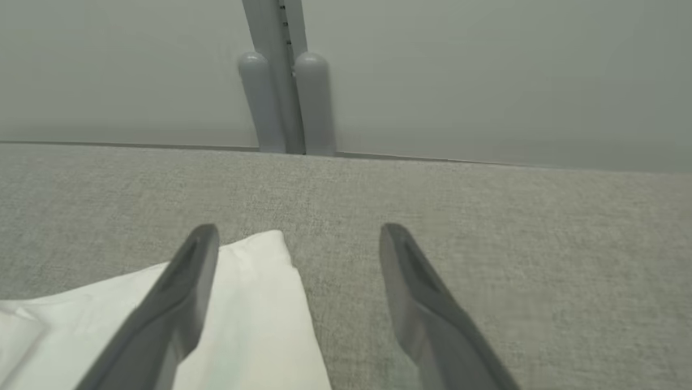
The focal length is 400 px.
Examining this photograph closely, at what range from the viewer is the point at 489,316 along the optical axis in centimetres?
14.9

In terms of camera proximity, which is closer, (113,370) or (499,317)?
(113,370)

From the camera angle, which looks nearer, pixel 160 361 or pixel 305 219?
pixel 160 361

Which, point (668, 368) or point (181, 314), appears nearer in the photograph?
point (181, 314)

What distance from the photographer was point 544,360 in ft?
0.450

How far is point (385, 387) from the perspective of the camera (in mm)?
130

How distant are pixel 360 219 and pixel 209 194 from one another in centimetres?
7.9

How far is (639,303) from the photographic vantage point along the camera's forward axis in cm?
15.1

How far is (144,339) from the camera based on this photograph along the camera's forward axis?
2.55 inches

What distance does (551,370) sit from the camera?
0.441 feet

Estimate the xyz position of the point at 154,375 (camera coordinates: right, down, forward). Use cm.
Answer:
(-3.1, 3.0, 6.1)

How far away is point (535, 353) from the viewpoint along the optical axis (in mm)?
139

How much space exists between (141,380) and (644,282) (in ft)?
0.558

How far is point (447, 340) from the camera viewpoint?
0.075 meters

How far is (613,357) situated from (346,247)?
97mm

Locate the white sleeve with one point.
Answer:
(260, 361)

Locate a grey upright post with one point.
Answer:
[268,101]

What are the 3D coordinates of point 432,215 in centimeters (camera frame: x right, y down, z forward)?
(3.7, 0.9, 18.7)

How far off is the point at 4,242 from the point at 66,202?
0.034 meters
